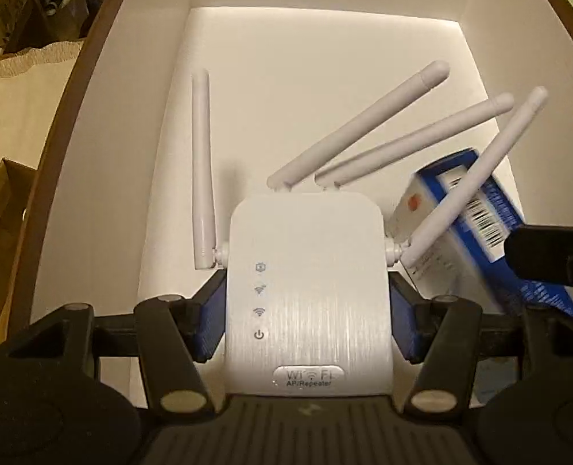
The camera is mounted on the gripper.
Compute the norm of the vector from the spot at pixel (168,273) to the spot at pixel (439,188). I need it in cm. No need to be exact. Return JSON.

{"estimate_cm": 15}

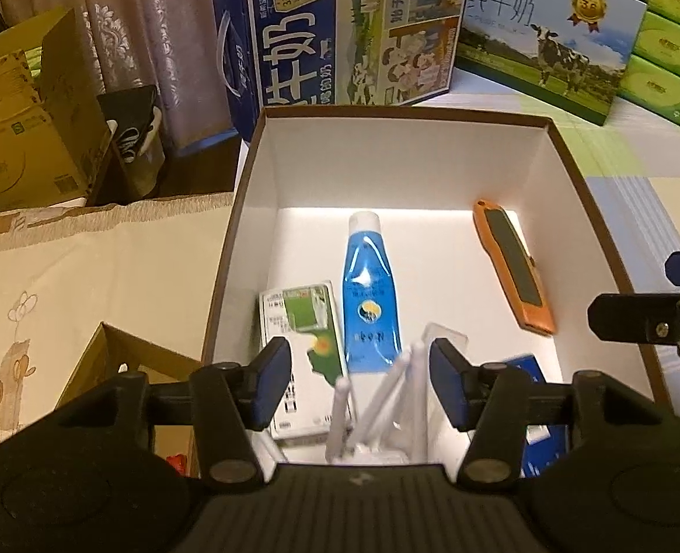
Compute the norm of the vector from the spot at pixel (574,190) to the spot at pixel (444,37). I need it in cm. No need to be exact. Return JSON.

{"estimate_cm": 28}

